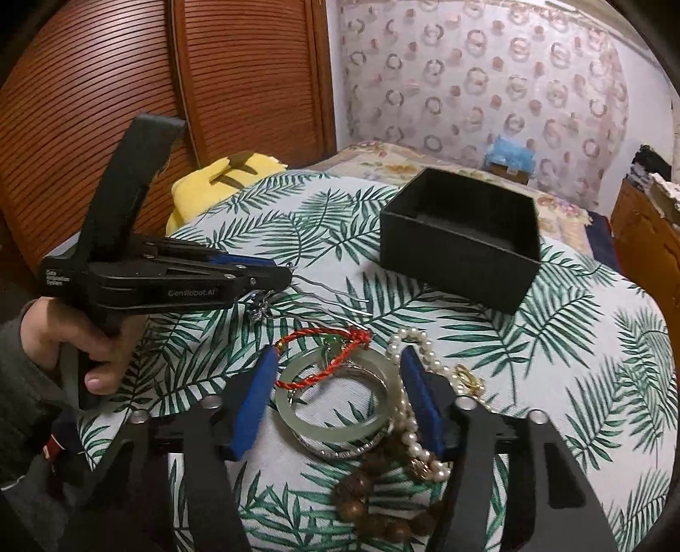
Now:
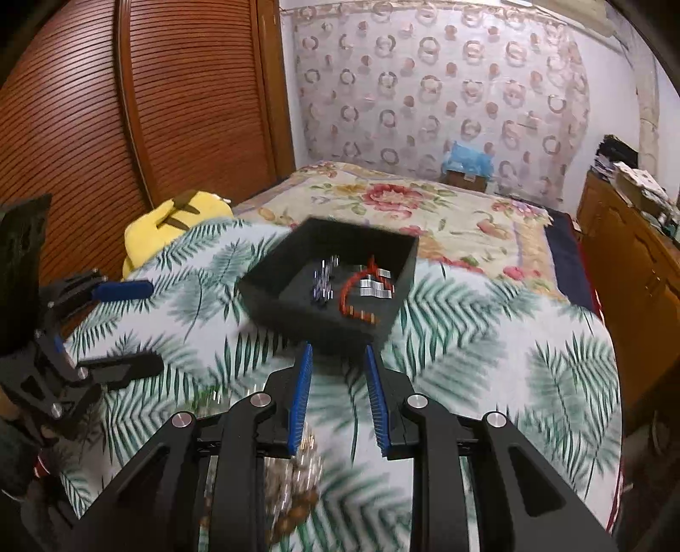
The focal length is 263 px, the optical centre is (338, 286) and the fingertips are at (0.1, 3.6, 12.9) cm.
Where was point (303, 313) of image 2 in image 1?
[466, 240]
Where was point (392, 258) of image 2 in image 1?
[508, 217]
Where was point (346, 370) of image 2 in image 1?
[490, 316]
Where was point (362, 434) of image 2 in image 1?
[518, 375]
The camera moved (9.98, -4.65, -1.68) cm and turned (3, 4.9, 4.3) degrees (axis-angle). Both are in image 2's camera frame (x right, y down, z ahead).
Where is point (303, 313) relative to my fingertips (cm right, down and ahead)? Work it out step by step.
Same point in image 1: (466, 240)
Lens distortion: too large to triangulate
Depth by eye ≈ 19.0 cm
Right of the camera = (x - centre x) × depth / focal length = (303 - 338) × 19.0 / 263 = -2.5 cm
Down from the camera = (y - centre y) × depth / focal length = (313 - 286) × 19.0 / 263 = 2.0 cm
Offset = (right, down, depth) - fingertips = (-2.5, 2.0, 19.0) - (0.1, 3.6, 12.9) = (-2.6, -1.6, 6.1) cm
Would closing now pinch that exact spot? no
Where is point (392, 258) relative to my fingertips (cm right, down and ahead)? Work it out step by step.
Same point in image 1: (508, 217)
Lens distortion: too large to triangulate
Depth by eye ≈ 26.7 cm
Right of the camera = (x - centre x) × depth / focal length = (392 - 338) × 26.7 / 263 = 5.5 cm
Down from the camera = (y - centre y) × depth / focal length = (258 - 286) × 26.7 / 263 = -2.8 cm
Offset = (right, down, depth) - fingertips = (5.5, -2.8, 26.7) - (0.1, 3.6, 12.9) = (5.4, -6.4, 13.8) cm
Would closing now pinch that exact spot? no
